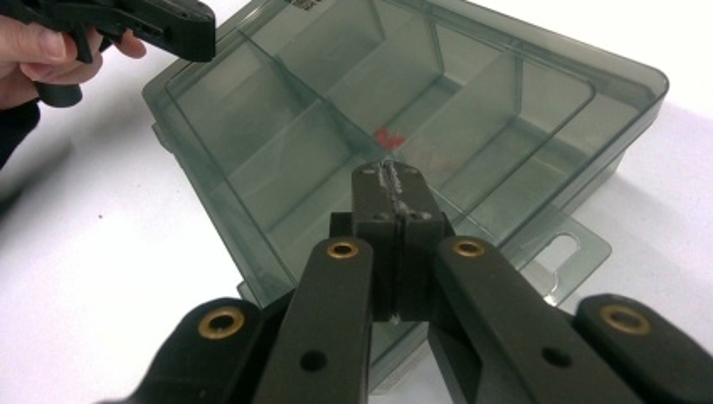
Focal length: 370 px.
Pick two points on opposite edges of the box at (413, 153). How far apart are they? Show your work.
Physical size ≈ 18.2 cm
Edges: (172, 153), (623, 153)
Apparent size = 623 − 172 = 451 px
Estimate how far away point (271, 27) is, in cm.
22.0
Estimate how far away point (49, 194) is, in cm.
28.2
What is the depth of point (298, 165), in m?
0.173
